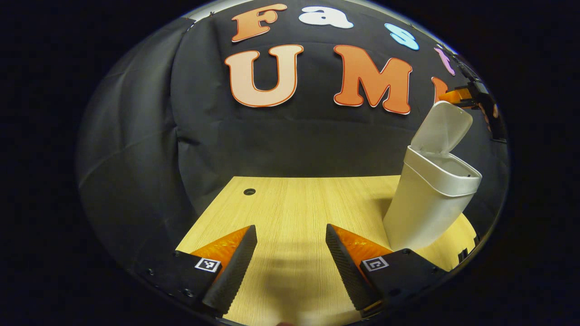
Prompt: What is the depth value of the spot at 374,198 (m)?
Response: 0.525 m from the camera.

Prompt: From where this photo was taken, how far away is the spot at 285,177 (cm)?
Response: 66.2 cm.

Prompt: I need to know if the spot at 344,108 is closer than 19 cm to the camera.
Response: No

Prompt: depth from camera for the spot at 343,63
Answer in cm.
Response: I'd say 37.0 cm.

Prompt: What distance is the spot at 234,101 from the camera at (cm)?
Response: 47.4 cm, roughly.

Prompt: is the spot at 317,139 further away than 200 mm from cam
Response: Yes

